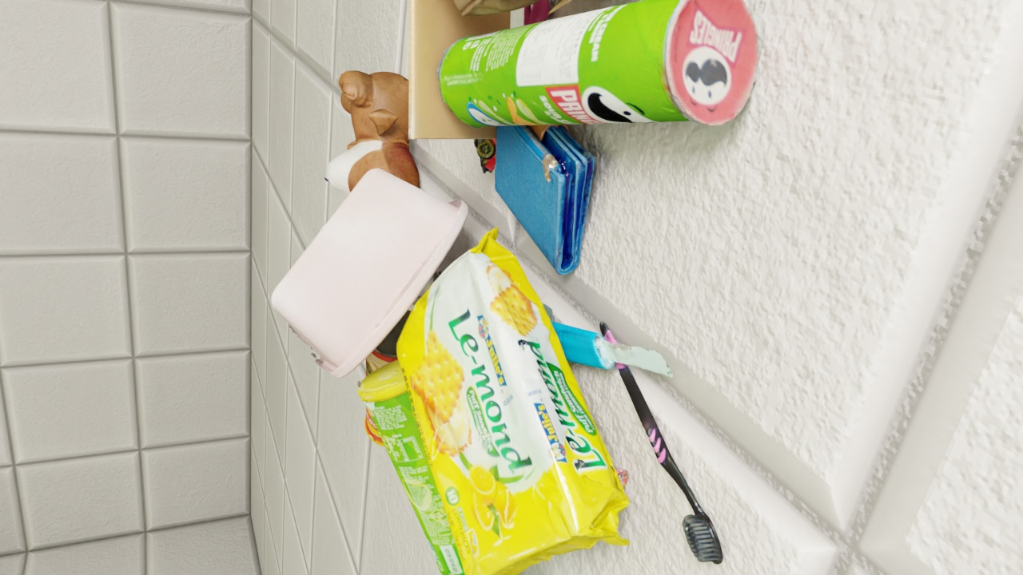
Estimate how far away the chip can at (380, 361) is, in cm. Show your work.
Edges: (409, 309), (380, 446)
True span across the view ≈ 16.8 cm
Span in pixels = √((409 - 380)² + (446 - 309)²) = 140 px
Focal length ≈ 730 px
Depth = focal length × true span / span in pixels = 730 × 16.8 / 140 = 87.6 cm
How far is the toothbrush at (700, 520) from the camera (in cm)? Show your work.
Edges: (605, 323), (703, 561)
True span across the view ≈ 17.4 cm
Span in pixels = √((703 - 605)² + (561 - 323)²) = 257 px
Depth = focal length × true span / span in pixels = 730 × 17.4 / 257 = 49.4 cm
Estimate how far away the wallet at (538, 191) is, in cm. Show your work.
Edges: (561, 126), (561, 274)
True span across the view ≈ 12.0 cm
Span in pixels = 274 - 126 = 148 px
Depth = focal length × true span / span in pixels = 730 × 12.0 / 148 = 59.2 cm
